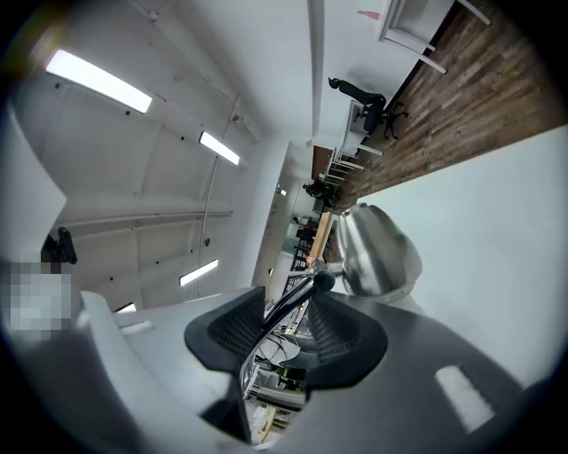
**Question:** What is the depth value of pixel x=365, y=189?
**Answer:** 2.44 m from the camera.

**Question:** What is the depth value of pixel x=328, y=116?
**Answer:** 2.44 m from the camera.

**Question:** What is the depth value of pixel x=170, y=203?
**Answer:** 1.99 m from the camera.

